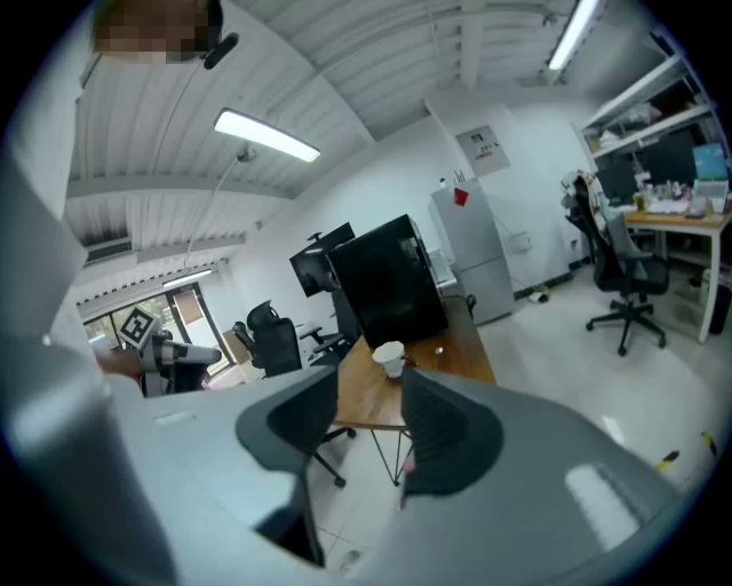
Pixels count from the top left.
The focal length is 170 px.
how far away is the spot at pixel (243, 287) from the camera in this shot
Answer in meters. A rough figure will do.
3.9 metres, roughly.
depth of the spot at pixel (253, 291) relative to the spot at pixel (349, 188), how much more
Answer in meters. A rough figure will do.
1.4 metres.
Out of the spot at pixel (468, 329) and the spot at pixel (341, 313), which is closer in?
The spot at pixel (468, 329) is closest.
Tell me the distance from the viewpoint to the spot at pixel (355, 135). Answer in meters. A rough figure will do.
1.9 metres.
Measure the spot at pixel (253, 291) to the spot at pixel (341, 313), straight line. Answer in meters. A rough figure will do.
Estimated: 3.4 metres.
